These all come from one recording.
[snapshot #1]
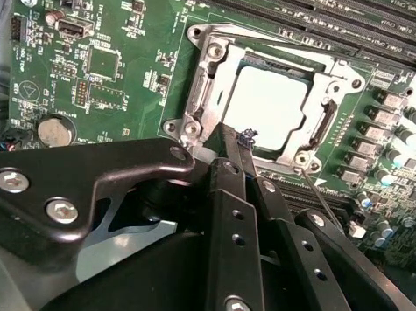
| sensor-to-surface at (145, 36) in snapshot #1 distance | 18.6 centimetres |
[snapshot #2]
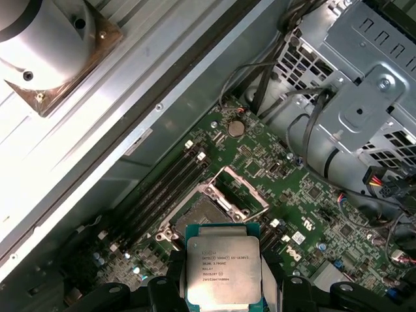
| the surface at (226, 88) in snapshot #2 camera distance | 31.3 centimetres |
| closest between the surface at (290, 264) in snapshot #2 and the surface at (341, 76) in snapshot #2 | the surface at (341, 76) in snapshot #2 |
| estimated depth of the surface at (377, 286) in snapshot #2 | 30.0 centimetres |
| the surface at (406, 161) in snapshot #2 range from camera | 27.4 centimetres |
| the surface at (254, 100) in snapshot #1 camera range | 19.3 centimetres |
